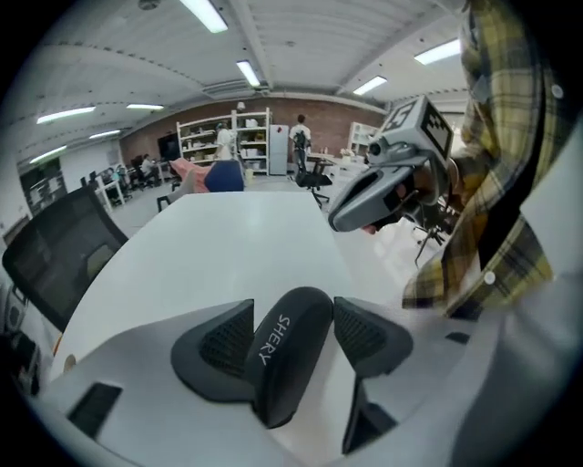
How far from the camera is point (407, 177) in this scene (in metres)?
0.113

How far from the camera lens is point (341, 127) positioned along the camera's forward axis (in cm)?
366.4

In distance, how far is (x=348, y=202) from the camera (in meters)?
0.150

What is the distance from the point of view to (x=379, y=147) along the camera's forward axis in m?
0.147

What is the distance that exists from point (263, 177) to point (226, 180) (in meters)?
3.034

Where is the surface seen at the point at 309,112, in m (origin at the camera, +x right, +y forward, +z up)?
(0.471, 3.450, 3.664)

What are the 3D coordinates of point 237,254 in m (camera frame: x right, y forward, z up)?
(-0.119, 0.275, -0.049)

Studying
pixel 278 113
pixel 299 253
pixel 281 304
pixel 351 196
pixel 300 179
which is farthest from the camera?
pixel 278 113

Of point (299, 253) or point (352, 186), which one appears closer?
point (352, 186)

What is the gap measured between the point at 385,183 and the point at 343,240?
180.6 cm

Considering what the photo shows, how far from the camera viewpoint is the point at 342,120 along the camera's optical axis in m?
3.551

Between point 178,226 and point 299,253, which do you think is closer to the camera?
point 299,253

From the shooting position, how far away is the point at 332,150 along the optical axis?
4057mm

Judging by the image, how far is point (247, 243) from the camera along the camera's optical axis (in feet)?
1.002

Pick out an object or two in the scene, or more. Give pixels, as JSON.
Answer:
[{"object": "case", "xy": [282, 364]}, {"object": "dark office chair", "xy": [54, 254]}]

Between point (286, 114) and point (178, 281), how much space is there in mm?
4908

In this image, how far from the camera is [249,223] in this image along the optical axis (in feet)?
1.234

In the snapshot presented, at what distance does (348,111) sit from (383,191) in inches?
206.44
